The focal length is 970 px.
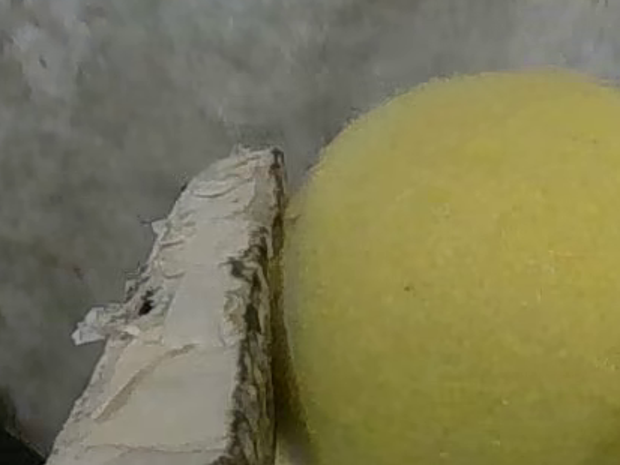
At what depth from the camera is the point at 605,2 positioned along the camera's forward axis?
0.508 metres

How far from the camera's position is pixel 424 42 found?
53.0 centimetres

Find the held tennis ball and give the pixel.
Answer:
(517,345)

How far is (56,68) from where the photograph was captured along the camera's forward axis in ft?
1.869

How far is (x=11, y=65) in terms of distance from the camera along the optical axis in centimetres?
57.4

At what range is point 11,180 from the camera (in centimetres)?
58.6

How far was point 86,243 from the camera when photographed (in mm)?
584

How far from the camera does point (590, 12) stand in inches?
20.10
